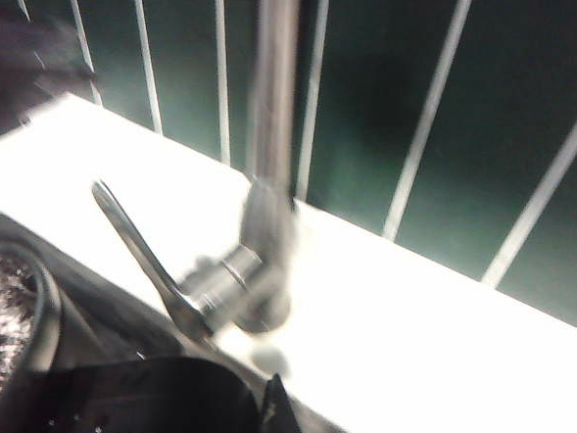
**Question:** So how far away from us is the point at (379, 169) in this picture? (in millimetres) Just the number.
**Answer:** 309

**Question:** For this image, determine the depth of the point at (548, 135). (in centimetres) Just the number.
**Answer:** 23.6

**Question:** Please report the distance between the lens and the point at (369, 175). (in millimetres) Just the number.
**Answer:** 316

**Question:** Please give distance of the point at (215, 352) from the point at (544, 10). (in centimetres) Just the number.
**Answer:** 28.6

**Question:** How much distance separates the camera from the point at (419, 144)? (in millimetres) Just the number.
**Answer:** 281

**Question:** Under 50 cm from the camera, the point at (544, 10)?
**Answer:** Yep

